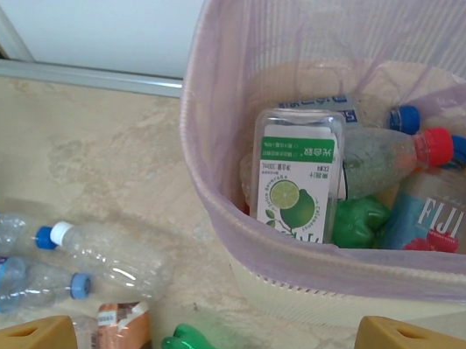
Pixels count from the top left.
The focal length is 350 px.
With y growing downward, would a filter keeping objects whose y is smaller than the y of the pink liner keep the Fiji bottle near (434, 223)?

no

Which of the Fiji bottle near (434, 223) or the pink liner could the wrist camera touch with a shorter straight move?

the pink liner

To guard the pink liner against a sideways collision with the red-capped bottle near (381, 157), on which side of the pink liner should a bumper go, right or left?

right

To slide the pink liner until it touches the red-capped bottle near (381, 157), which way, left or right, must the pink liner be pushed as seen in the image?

right

